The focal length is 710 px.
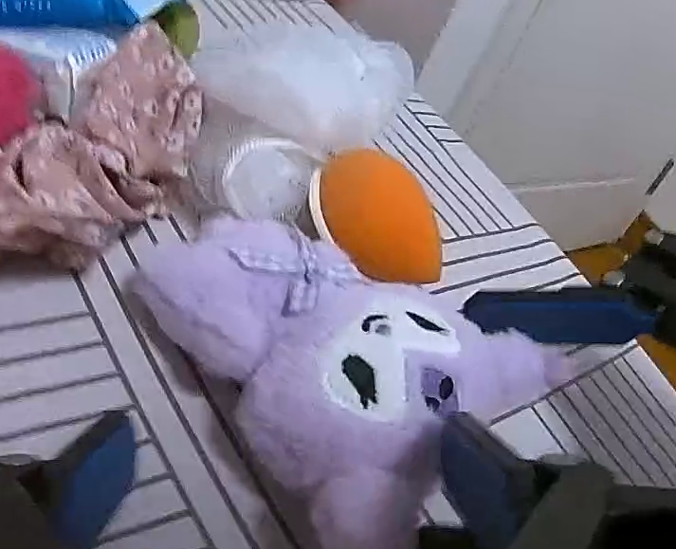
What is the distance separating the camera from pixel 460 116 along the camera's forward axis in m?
0.985

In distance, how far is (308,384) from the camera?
161mm

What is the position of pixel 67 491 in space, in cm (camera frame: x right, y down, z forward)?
(-4.2, 3.5, 10.3)

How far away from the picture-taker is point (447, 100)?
3.102ft

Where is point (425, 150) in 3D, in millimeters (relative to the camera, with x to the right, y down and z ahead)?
(43, -60, 339)

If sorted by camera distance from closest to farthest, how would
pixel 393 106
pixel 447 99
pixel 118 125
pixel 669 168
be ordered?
pixel 118 125
pixel 393 106
pixel 447 99
pixel 669 168

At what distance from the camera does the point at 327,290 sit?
0.187 meters

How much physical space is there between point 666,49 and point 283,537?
48.64 inches

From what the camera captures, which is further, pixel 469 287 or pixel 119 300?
pixel 469 287

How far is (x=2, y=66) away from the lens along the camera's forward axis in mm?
182

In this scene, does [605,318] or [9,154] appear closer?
[9,154]

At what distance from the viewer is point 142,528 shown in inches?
6.13

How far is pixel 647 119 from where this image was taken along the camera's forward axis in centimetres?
130.7

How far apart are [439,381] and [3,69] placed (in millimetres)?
149

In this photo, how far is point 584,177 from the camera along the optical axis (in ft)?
4.426

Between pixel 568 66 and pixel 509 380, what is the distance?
0.946m

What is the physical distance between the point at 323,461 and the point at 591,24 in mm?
990

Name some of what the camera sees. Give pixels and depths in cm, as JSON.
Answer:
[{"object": "purple plush toy", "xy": [350, 377], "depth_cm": 16.5}, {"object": "orange egg-shaped sponge", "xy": [378, 224], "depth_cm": 22.8}]
